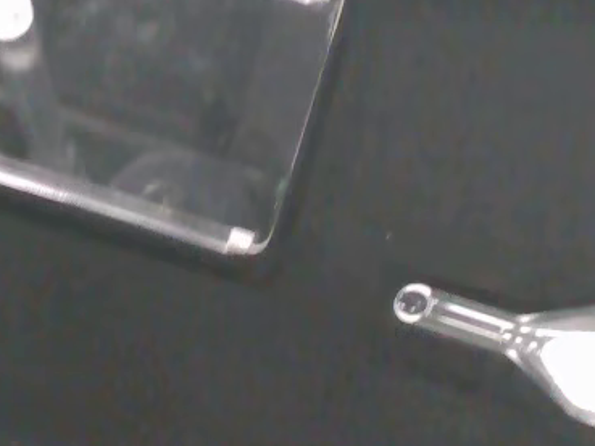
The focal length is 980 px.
Q: Depth reading at the spot at (545, 316)?
A: The distance from the camera to the spot at (545, 316) is 30.5 centimeters.
Q: Depth reading at the spot at (381, 263)?
A: The distance from the camera to the spot at (381, 263) is 31.0 centimeters.
Q: Depth reading at the spot at (107, 155)?
A: The distance from the camera to the spot at (107, 155) is 30.7 centimeters.
Q: Depth reading at the spot at (197, 306)?
A: The distance from the camera to the spot at (197, 306) is 29.9 centimeters.
Q: Depth reading at the spot at (437, 401)?
A: The distance from the camera to the spot at (437, 401) is 30.1 centimeters.
Q: Depth reading at the spot at (236, 79)?
A: The distance from the camera to the spot at (236, 79) is 31.9 centimeters.
Q: Report the point-to-point distance between the spot at (381, 263) and the spot at (545, 316).
A: Going straight from the spot at (381, 263) to the spot at (545, 316) covers 5.3 centimeters.
Q: Depth of the spot at (21, 221) from the viewer?
A: The depth of the spot at (21, 221) is 29.9 centimeters.
